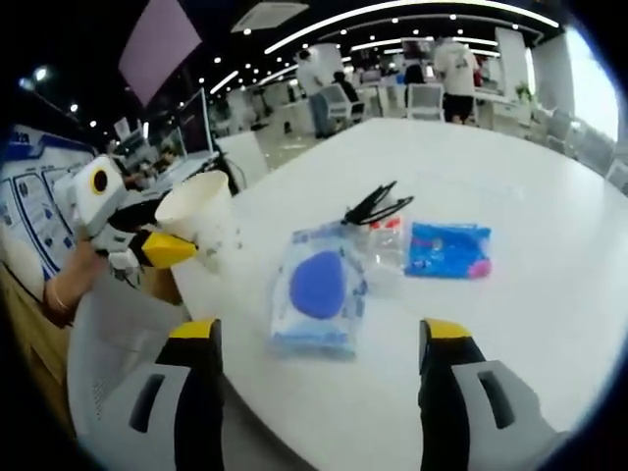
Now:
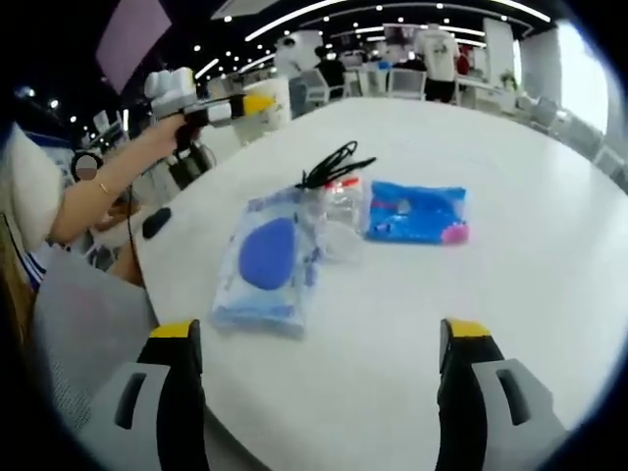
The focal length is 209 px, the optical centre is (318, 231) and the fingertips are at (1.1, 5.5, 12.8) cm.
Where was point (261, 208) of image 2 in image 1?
[307, 240]
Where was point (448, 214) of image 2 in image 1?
[475, 251]
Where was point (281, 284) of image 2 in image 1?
[333, 314]
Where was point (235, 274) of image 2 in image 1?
[287, 303]
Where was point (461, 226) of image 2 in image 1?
[485, 262]
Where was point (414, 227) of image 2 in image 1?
[446, 263]
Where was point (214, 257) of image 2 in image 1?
[264, 286]
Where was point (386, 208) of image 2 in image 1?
[422, 245]
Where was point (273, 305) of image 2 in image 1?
[327, 333]
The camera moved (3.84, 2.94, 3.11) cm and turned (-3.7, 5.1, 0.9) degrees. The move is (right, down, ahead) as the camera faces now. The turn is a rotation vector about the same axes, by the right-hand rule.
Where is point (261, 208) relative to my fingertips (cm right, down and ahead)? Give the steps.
Same point in image 1: (307, 240)
Lens distortion: too large to triangulate
Estimated depth ≈ 31.7 cm
Right of the camera ≈ -8.9 cm
Down from the camera ≈ -3.6 cm
Offset = (right, down, depth) - fingertips = (-8.9, -3.6, 31.7) - (1.1, 5.5, 12.8) = (-10.0, -9.1, 18.9) cm
Would the fingertips close on that exact spot? no
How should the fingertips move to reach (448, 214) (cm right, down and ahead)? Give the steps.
Same point in image 1: (475, 251)
Lens distortion: too large to triangulate
Estimated depth ≈ 22.1 cm
Right of the camera ≈ 16.2 cm
Down from the camera ≈ -2.1 cm
Offset = (right, down, depth) - fingertips = (16.2, -2.1, 22.1) - (1.1, 5.5, 12.8) = (15.1, -7.6, 9.3) cm
Would the fingertips close on that exact spot? no
